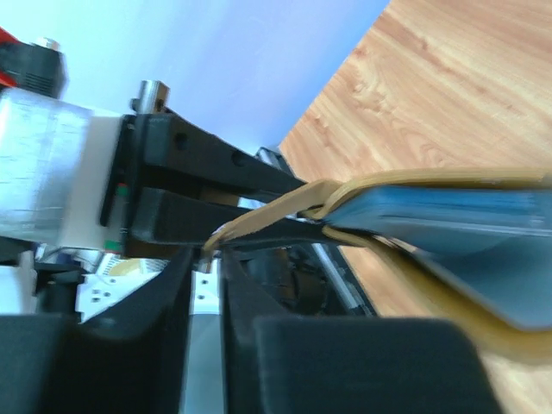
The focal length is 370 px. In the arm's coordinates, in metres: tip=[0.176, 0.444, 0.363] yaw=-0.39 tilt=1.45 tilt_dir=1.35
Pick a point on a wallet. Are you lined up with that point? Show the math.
Wallet: pixel (476, 232)
Spot straight below the gripper: (521, 337)
Gap right in the picture: about 0.079 m (measured parallel to the ground, though from here the point appears left of the landing spot)
Gap up in the picture: about -0.006 m (measured parallel to the ground, though from here the point appears above the landing spot)
Picture right, in the arm's axes = (cos(yaw), sin(yaw)) = (cos(-0.39), sin(-0.39)) = (0.925, -0.380)
Picture up, in the arm's axes = (-sin(yaw), cos(yaw)) = (0.380, 0.925)
Move = gap right * picture right + gap up * picture up = 0.079 * (0.925, -0.380) + (-0.006) * (0.380, 0.925) = (0.071, -0.036) m
New position = tip + move = (0.176, 0.444) + (0.071, -0.036) = (0.247, 0.408) m
Distance to move = sqrt(0.071^2 + (-0.036)^2) = 0.080 m
Lined up (within 0.02 m)? 0.080 >= 0.02, so no
